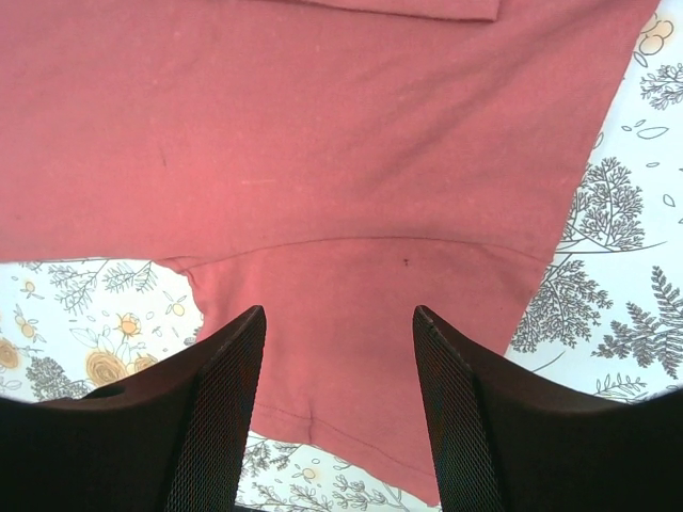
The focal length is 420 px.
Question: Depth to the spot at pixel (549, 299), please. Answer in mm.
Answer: 216 mm.

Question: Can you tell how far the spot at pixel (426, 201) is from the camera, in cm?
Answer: 21.6 cm.

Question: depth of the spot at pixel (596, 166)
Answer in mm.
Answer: 192 mm.

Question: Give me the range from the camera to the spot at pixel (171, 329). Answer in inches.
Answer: 11.5 in.

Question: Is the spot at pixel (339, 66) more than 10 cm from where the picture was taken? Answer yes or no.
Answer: Yes.

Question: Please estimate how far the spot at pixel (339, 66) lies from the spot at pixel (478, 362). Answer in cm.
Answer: 16.6 cm.

